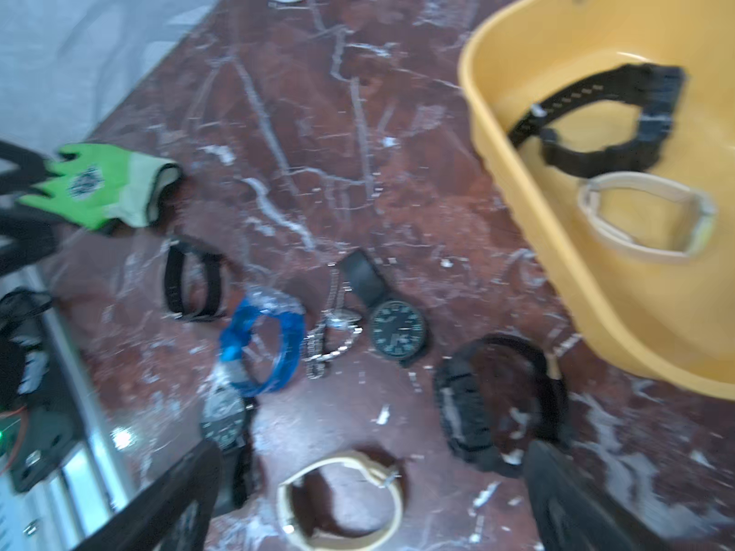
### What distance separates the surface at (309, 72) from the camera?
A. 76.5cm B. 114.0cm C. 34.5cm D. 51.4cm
C

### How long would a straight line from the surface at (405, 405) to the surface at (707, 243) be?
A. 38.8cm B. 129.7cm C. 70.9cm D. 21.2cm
D

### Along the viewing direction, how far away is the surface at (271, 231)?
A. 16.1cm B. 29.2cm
B

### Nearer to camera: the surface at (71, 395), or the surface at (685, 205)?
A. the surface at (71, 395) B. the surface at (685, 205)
B

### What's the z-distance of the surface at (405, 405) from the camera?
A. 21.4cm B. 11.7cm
A

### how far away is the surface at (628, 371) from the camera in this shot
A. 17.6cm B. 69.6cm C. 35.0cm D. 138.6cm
A

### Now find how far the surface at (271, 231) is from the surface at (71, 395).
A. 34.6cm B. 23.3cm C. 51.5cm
B

